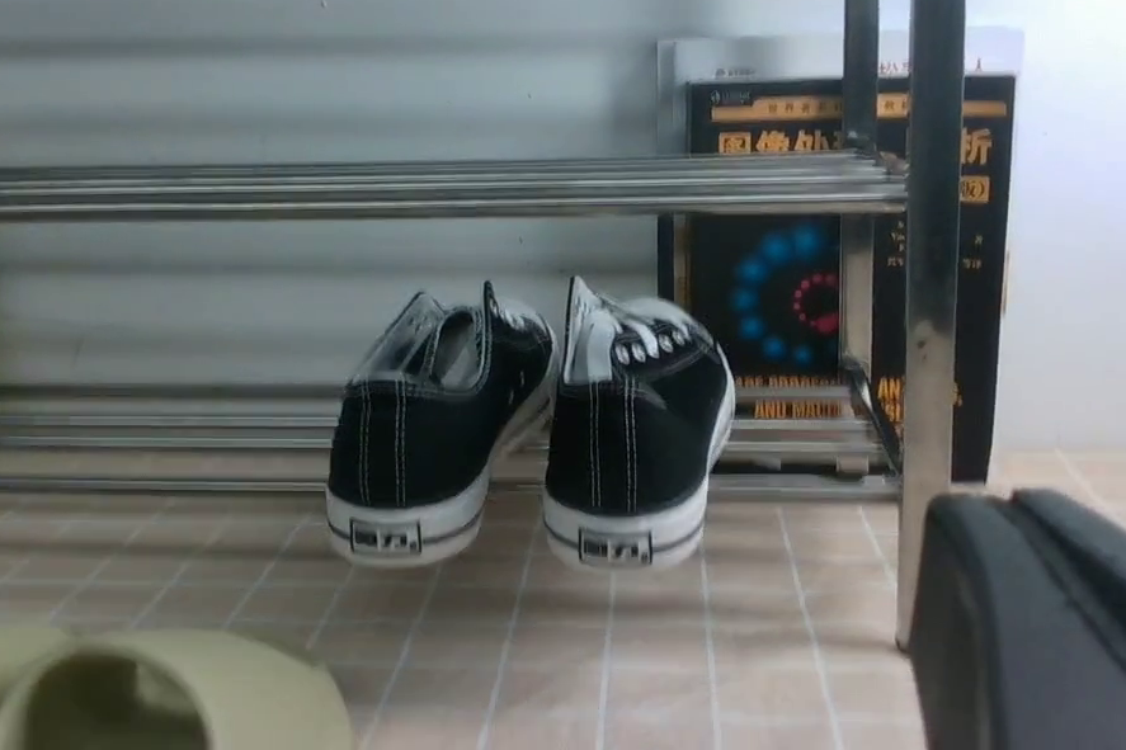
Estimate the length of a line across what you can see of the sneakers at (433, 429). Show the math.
Physical size ≈ 7.5 cm
Edges: (348, 381), (494, 464)
Apparent size = √((494 - 348)² + (464 - 381)²) = 168 px
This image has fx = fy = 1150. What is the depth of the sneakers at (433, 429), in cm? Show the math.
Depth = focal length × physical size / apparent size = 1150 × 7.5 / 168 = 51.3 cm
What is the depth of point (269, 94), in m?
0.798
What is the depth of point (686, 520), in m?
0.474
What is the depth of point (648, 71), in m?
0.763
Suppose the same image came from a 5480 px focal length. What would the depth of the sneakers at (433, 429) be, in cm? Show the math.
Depth = focal length × physical size / apparent size = 5480 × 7.5 / 168 = 244.6 cm
